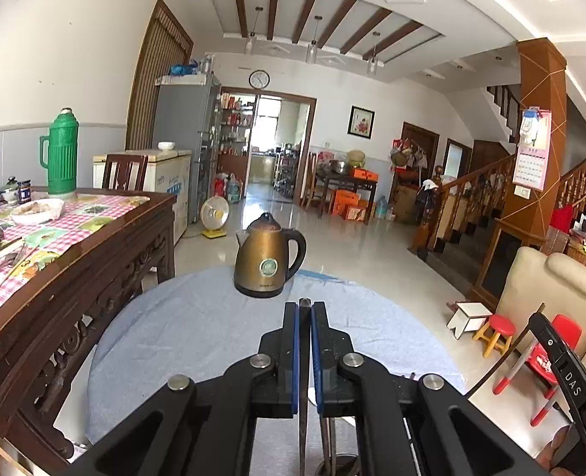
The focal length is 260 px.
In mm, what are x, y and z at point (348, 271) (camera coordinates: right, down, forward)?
(531, 315, 2428)

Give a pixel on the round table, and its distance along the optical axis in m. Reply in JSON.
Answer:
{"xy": [199, 333], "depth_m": 0.545}

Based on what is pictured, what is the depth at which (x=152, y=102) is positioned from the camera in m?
2.327

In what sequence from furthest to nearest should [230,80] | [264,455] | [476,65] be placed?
[230,80], [476,65], [264,455]

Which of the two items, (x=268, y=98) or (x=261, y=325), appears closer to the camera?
(x=261, y=325)

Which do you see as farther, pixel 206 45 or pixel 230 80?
pixel 230 80

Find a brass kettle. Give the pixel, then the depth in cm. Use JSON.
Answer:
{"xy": [267, 261], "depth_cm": 71.2}

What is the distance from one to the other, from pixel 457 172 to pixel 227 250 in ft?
17.469

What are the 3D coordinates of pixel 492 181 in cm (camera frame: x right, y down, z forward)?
(287.3, -84.2, 289.3)

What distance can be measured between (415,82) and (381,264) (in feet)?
13.133

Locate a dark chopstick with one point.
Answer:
(302, 397)

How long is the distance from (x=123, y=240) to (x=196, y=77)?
2610 mm

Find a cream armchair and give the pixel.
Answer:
(556, 299)

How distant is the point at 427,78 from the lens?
3.746 meters

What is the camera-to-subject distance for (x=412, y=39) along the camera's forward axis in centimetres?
230.4

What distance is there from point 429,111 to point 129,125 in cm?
524.3

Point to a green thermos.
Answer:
(61,151)

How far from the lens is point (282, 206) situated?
14.583 feet

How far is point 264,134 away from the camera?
15.083 ft

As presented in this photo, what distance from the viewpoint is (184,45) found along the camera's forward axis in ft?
8.555

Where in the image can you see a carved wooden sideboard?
(67, 291)

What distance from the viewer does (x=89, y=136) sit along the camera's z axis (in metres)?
1.394

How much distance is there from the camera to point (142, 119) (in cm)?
220.7
